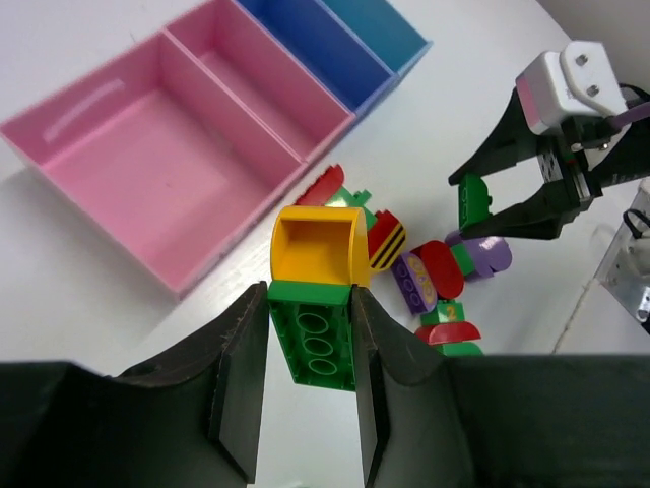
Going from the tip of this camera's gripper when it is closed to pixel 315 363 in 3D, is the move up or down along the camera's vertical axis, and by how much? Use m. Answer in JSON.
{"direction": "down", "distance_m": 0.034}

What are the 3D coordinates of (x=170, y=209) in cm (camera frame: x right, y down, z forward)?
(-14.3, -3.1, 35.8)

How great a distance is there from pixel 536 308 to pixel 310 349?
15.92 inches

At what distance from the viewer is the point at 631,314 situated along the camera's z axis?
519mm

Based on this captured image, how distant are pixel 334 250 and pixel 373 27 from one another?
1.310 feet

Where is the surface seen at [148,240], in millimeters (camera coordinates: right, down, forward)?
(-156, -4, 344)

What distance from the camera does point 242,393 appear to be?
98 mm

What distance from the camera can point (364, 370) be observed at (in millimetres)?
104

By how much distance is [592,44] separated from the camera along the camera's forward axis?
22.4 cm

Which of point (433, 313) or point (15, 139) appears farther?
point (433, 313)

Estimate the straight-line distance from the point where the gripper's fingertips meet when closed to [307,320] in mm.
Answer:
12

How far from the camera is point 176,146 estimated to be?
1.230ft

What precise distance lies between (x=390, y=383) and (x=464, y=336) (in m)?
0.360

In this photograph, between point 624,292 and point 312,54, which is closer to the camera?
point 312,54

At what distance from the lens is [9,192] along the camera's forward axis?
1.055 ft

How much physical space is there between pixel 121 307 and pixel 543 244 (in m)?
0.484

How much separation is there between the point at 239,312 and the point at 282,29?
0.426 meters

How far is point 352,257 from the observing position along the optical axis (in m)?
0.148

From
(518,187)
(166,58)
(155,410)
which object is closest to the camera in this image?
(155,410)

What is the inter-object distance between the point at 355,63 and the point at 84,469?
439 mm

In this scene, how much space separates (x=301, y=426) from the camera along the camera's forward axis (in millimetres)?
348

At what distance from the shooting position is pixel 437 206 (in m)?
0.465

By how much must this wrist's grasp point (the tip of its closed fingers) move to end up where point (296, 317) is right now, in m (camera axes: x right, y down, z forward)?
(-0.006, 0.009, 0.001)

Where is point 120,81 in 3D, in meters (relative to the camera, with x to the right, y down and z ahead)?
(-0.174, -0.135, 0.329)

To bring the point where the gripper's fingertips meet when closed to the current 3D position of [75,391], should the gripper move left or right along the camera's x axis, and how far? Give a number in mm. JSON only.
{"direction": "left", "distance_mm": 19}

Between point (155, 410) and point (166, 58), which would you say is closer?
point (155, 410)

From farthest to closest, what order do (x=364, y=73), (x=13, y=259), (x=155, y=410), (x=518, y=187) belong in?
(x=518, y=187) → (x=364, y=73) → (x=13, y=259) → (x=155, y=410)
